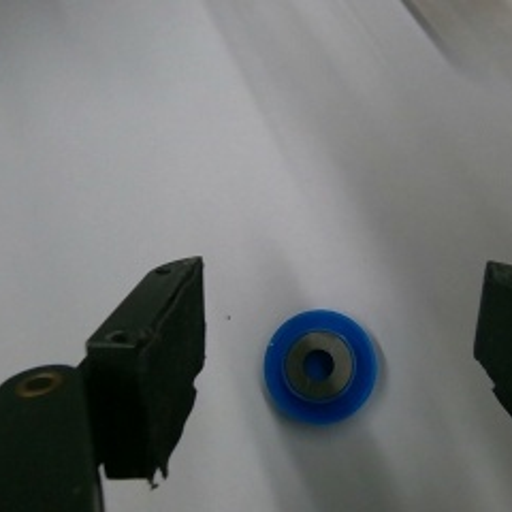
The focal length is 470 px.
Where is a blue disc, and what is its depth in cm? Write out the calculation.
Position in the image: (321, 353)
Edges: (321, 310), (321, 423)
Size in the image = 423 − 310 = 113 px
Real size ≈ 2.9 cm
Depth = focal length × real size / size in the image = 470 × 2.9 / 113 = 12.1 cm
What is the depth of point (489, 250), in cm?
13.5
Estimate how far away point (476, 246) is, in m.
0.136
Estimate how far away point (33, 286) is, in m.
0.147
